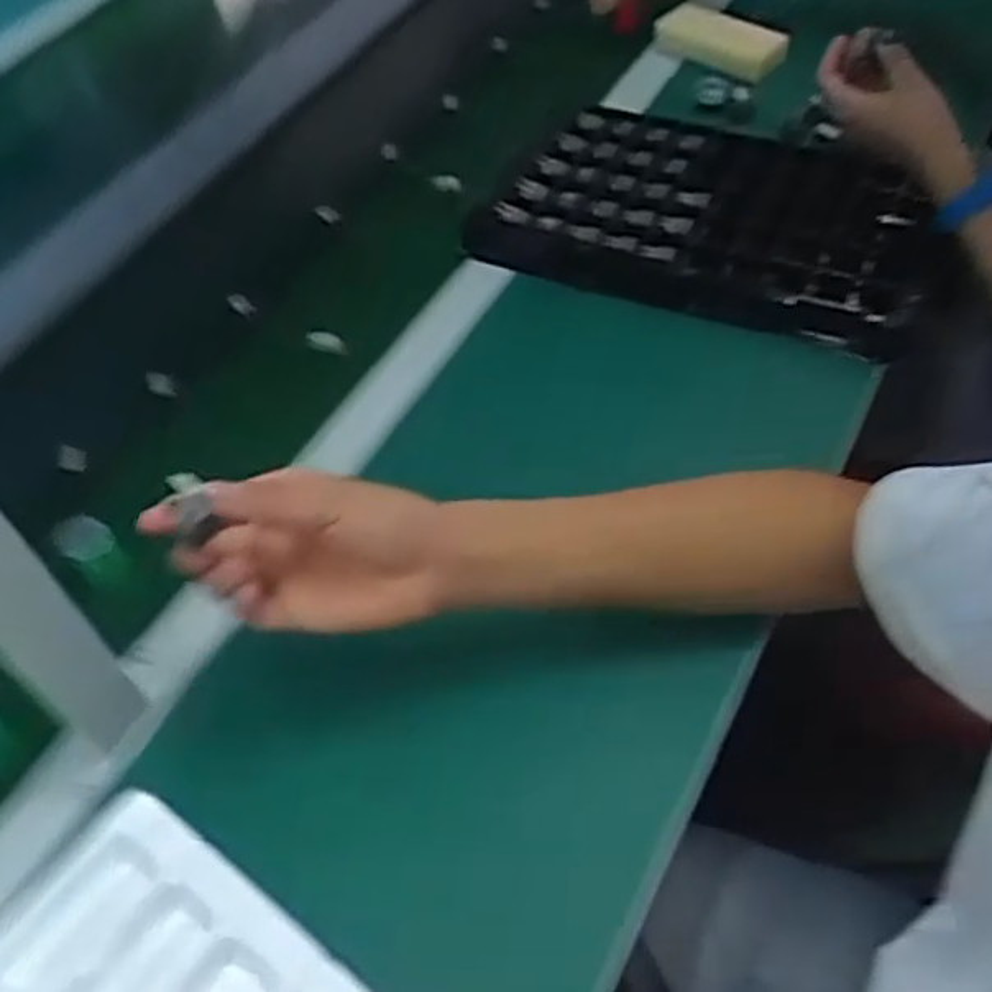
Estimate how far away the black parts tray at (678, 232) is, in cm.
79.2
